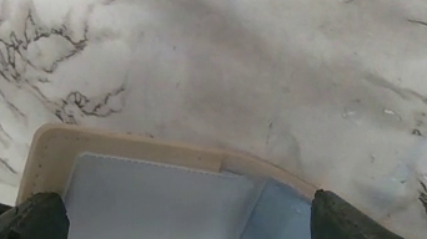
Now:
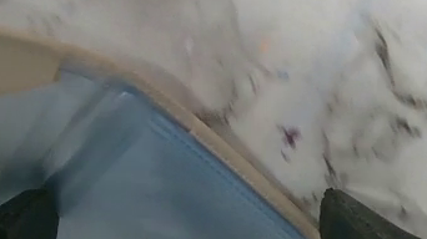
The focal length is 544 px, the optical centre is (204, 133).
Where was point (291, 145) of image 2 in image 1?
out of view
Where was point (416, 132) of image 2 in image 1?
out of view
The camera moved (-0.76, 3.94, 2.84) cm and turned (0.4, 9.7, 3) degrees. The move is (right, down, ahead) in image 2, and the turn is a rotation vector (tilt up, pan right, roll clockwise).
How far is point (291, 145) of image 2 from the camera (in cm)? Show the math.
Match in image 1: out of view, so can't triangulate
Depth by eye ≈ 15.2 cm
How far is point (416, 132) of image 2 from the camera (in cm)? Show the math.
Match in image 1: out of view, so can't triangulate
Depth by eye ≈ 14.2 cm
